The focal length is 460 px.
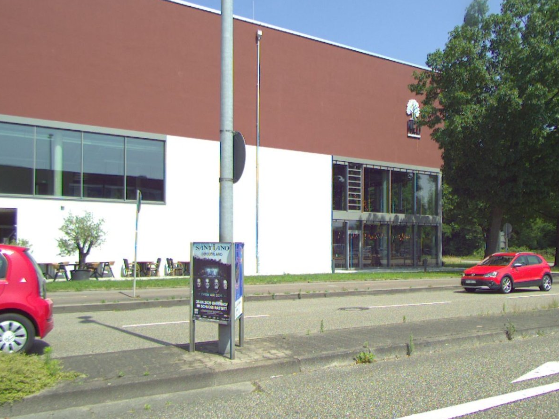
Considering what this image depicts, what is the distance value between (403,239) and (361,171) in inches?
409

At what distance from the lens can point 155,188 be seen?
45.6 metres

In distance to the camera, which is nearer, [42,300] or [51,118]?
[42,300]

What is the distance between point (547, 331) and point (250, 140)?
21974 millimetres

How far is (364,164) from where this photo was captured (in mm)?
31621

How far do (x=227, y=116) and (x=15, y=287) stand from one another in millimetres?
3364

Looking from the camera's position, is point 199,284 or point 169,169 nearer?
point 199,284

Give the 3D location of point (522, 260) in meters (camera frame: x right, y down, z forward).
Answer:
(9.06, 1.84, 16.95)

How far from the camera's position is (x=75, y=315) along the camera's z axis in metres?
6.08

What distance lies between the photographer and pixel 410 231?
33.5 m

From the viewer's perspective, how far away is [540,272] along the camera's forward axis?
686 inches

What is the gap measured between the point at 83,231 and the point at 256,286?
26.2 ft

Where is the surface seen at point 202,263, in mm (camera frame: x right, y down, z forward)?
(-883, 598, 5346)

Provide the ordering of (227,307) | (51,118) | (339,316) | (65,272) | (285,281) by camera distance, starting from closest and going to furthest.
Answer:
(227,307) < (65,272) < (339,316) < (285,281) < (51,118)

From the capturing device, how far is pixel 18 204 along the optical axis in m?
21.6

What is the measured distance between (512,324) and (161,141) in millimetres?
21154

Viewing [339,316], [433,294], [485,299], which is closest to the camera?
[339,316]

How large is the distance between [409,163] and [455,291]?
1907 cm

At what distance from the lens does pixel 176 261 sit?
24905mm

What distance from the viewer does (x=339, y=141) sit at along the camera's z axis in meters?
30.7

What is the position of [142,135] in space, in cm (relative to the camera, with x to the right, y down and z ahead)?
(-711, -369, 2454)

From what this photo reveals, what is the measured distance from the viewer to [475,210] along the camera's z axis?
39.7 meters

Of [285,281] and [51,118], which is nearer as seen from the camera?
[285,281]
